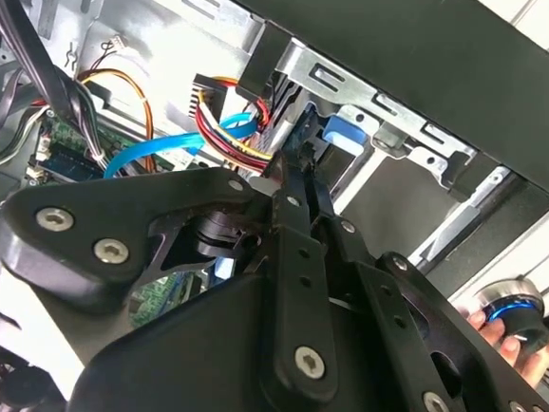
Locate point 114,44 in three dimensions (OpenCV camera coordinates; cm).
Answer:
(-11.9, -12.0, 27.5)

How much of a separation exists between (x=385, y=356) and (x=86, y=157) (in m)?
0.30

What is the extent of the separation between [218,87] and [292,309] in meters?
0.12

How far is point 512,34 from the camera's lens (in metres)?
0.11

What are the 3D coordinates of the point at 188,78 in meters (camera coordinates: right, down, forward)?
(-0.067, -0.100, 0.292)

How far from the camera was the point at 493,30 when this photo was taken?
11.4 cm

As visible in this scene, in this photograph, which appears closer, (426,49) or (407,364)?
(407,364)

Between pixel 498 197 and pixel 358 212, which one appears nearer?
pixel 498 197

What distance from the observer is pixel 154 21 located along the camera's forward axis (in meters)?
0.27

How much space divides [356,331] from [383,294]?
1.2cm

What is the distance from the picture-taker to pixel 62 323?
0.205 feet

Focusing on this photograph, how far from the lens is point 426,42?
0.380 feet

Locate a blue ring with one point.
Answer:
(501, 310)

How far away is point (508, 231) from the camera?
15.3 cm

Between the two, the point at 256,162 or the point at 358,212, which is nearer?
the point at 256,162

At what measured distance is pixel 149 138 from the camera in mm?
274

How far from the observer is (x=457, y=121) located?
0.13 meters

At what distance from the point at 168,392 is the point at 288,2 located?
106 mm
